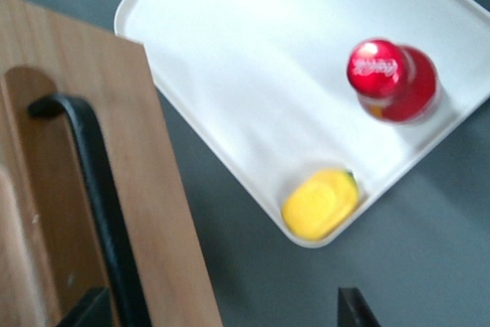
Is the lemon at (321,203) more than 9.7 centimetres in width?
no
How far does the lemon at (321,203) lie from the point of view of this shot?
36.7 centimetres
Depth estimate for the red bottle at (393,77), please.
20.3 centimetres
